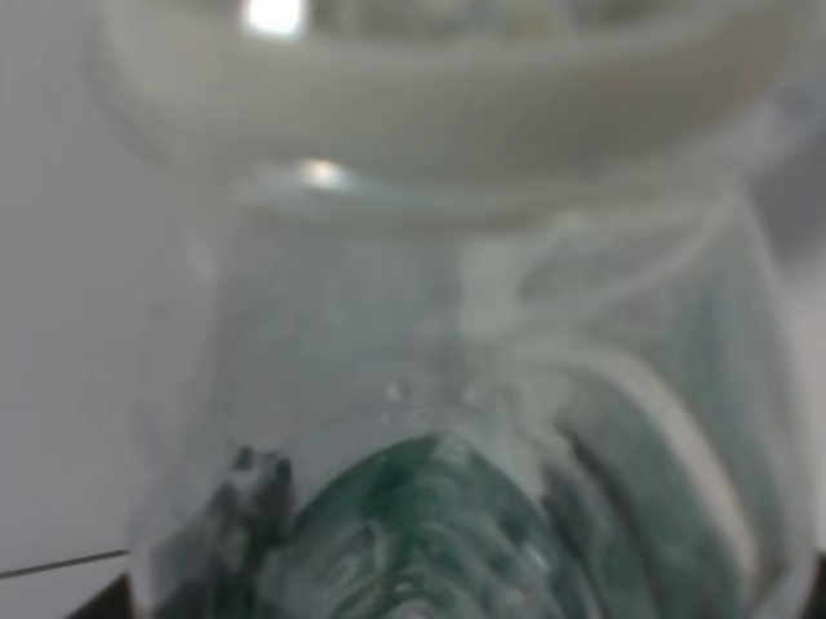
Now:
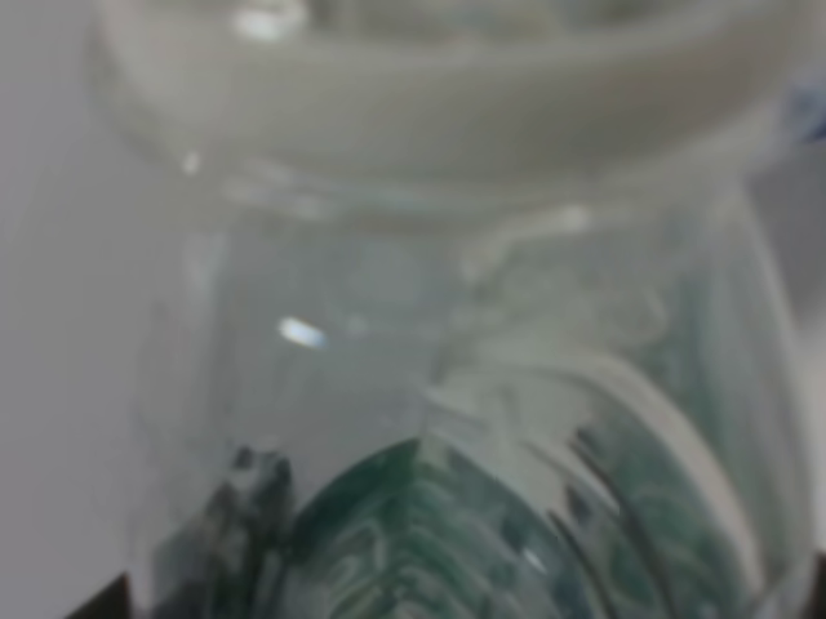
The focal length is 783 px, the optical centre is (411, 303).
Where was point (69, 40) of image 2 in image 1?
out of view
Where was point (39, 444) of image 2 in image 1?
out of view
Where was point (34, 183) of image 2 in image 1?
out of view
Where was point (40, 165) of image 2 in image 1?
out of view
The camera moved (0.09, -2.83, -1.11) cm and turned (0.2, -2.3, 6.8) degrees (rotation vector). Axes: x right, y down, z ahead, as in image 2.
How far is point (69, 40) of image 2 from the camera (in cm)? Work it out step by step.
Same point in image 1: out of view, so can't triangulate
Estimated depth ≈ 19.7 cm
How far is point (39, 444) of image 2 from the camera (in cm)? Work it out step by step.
Same point in image 1: out of view, so can't triangulate
Estimated depth ≈ 17.7 cm
